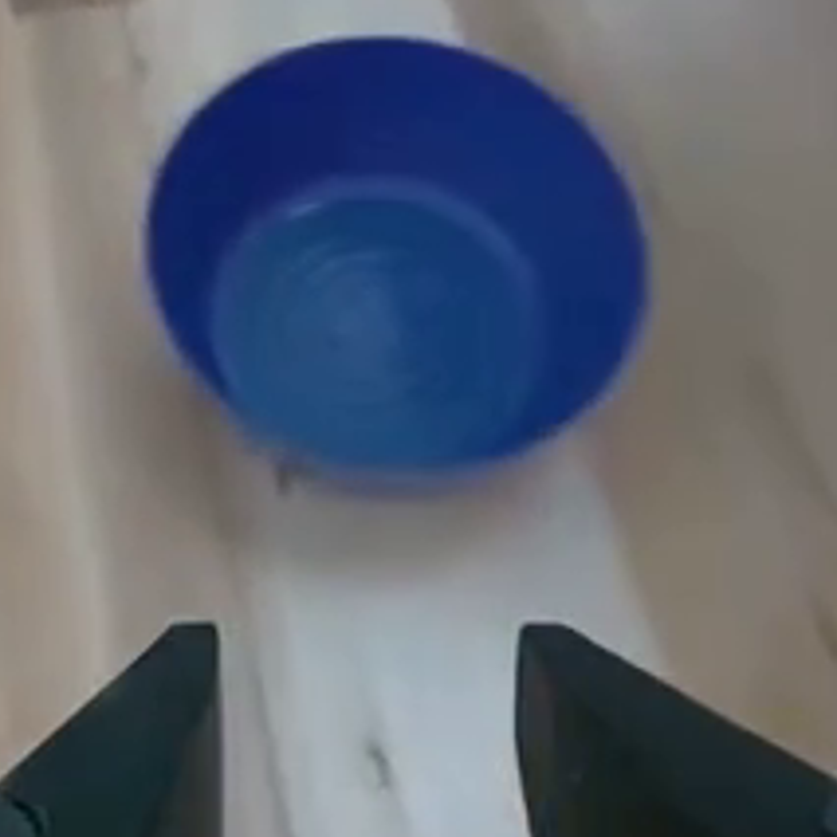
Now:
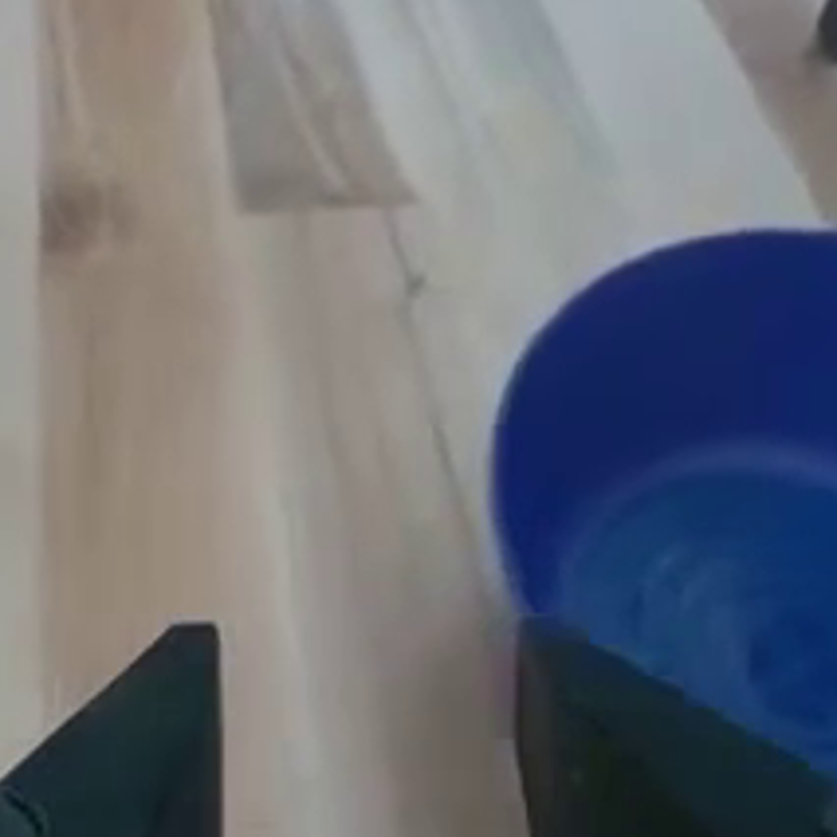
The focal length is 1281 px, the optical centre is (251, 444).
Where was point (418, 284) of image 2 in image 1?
[142, 66]
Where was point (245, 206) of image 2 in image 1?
[15, 9]
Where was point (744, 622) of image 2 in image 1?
[340, 303]
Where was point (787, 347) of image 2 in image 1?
[369, 118]
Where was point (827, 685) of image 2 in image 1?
[387, 340]
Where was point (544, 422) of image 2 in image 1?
[194, 184]
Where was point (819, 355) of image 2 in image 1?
[390, 122]
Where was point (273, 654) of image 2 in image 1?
[36, 340]
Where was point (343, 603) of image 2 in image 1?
[83, 304]
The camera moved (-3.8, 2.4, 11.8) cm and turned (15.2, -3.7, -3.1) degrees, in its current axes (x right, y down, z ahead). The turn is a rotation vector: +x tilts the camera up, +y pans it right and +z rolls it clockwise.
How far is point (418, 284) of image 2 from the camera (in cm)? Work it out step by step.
In image 1: (142, 66)
Lens distortion: small
Corrected for the turn = (142, 66) rotated by (-15.2, 3.7, 3.1) degrees = (239, 414)
Shift in x = 239 - 418 = -179 px
Pixels from centre = 239 - 251 = -12 px
Depth = (focal length · move right - pixels from centre · move ahead) / shift = (1281 · (-3.8) - (-12) · 11.8) / (-179) = (-4867.8 - (-141.6)) / (-179) = -4726.2 / (-179) = 26.4 cm
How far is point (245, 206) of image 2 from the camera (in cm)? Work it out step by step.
In image 1: (15, 9)
Lens distortion: small
Corrected for the turn = (15, 9) rotated by (-15.2, 3.7, 3.1) degrees = (123, 358)
Shift in y = 358 - 206 = 152 px
Pixels from centre = 358 - 444 = -86 px
Depth = (focal length · move down - pixels from centre · move ahead) / shift = (1281 · 2.4 - (-86) · 11.8) / 152 = (3074.4 - (-1014.8)) / 152 = 4089.2 / 152 = 26.9 cm
